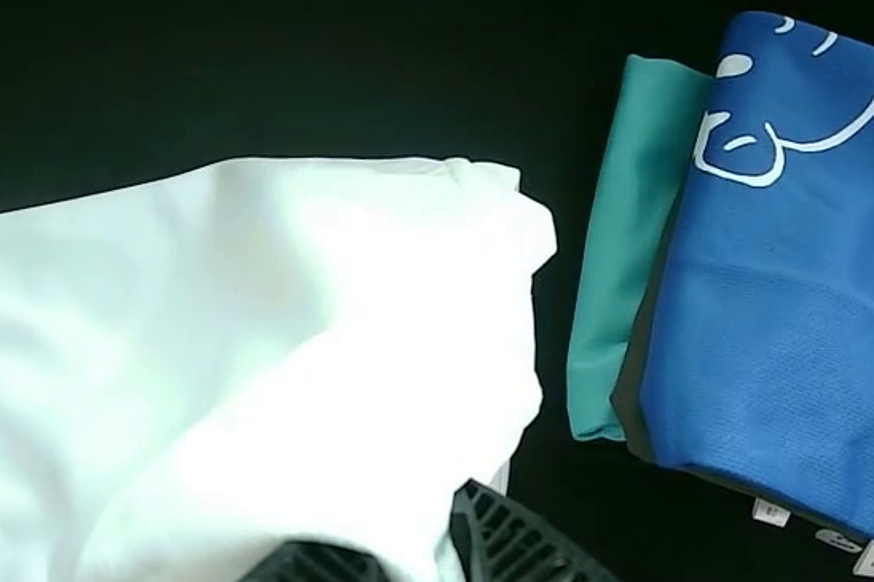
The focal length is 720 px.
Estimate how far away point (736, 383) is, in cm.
19.6
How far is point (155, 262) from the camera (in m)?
0.22
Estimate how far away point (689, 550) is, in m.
0.27
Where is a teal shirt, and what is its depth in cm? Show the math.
Location: (664, 94)
Edge pixels: (578, 439), (671, 61)
Apparent size = sqrt((671 - 578)**2 + (439 - 61)**2) = 389 px
Physical size ~ 14.5 cm
Depth = focal length * physical size / apparent size = 720 * 14.5 / 389 = 26.8 cm
